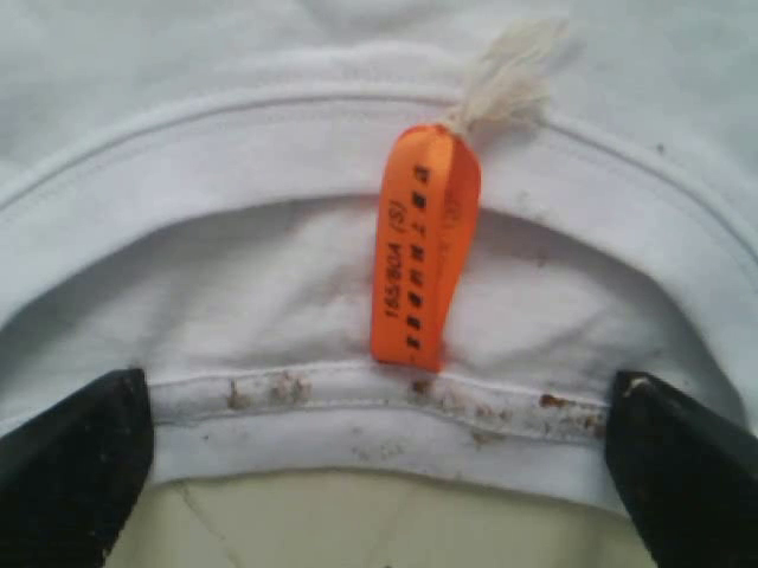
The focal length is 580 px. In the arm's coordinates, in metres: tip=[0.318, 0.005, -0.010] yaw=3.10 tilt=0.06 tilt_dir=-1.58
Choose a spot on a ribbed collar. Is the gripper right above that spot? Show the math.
Ribbed collar: pixel (354, 414)
Where the gripper would land: (384, 400)
Offset right in the image ≈ -0.007 m
Offset up in the image ≈ -0.003 m
Image right, in the arm's axes = (cos(yaw), sin(yaw)) = (cos(3.10), sin(3.10)) = (-0.999, 0.042)
Image up, in the arm's axes = (-sin(yaw), cos(yaw)) = (-0.042, -0.999)
Move = offset right * image right + offset up * image up = -0.007 * (-0.999, 0.042) + (-0.003) * (-0.042, -0.999) = (0.007, 0.003) m
Goal = tip + move = (0.318, 0.005) + (0.007, 0.003) = (0.325, 0.008) m
Length of the move = sqrt(0.007^2 + 0.003^2) = 0.008 m
Lined up (within 0.02 m)? 0.008 < 0.02, so yes
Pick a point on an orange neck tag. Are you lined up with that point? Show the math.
Orange neck tag: pixel (425, 250)
Where the gripper would land: (384, 400)
Offset right in the image ≈ 0.006 m
Offset up in the image ≈ 0.036 m
Image right, in the arm's axes = (cos(yaw), sin(yaw)) = (cos(3.10), sin(3.10)) = (-0.999, 0.042)
Image up, in the arm's axes = (-sin(yaw), cos(yaw)) = (-0.042, -0.999)
Move = offset right * image right + offset up * image up = 0.006 * (-0.999, 0.042) + 0.036 * (-0.042, -0.999) = (-0.008, -0.036) m
Goal = tip + move = (0.318, 0.005) + (-0.008, -0.036) = (0.310, -0.031) m
Length of the move = sqrt((-0.008)^2 + (-0.036)^2) = 0.037 m
Lined up (within 0.02 m)? 0.037 >= 0.02, so no
